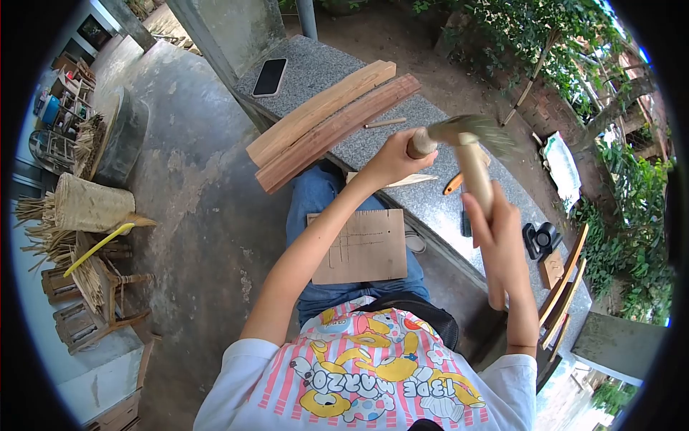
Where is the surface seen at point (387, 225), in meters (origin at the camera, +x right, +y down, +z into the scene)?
(0.089, 0.016, 0.488)

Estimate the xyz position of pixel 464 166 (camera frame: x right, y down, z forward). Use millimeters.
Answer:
(125, -56, 207)

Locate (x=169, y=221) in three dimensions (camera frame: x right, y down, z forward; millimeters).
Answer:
(-1137, 17, 1062)

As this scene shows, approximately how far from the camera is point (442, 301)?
1.079 meters

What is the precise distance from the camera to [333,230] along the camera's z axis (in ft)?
1.071

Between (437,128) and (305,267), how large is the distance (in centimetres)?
26.5

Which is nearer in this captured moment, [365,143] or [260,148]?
[260,148]

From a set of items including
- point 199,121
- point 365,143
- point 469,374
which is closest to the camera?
point 469,374

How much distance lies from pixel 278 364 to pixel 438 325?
29.6 centimetres

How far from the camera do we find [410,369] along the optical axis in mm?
218

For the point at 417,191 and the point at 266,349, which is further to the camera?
the point at 417,191

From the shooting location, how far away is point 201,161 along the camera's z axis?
1101 millimetres

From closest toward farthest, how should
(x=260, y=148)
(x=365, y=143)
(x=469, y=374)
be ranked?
1. (x=469, y=374)
2. (x=260, y=148)
3. (x=365, y=143)

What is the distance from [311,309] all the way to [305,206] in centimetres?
25.3

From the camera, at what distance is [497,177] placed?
49.7 centimetres

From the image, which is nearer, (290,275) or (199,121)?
(290,275)

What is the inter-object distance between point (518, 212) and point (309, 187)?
16.84 inches

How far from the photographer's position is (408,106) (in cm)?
51.3

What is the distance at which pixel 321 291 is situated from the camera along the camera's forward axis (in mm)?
497

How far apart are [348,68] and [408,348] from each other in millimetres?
670

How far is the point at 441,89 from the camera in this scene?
161.7 centimetres

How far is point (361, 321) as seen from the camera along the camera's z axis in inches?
12.41

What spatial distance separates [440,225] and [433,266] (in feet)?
2.170
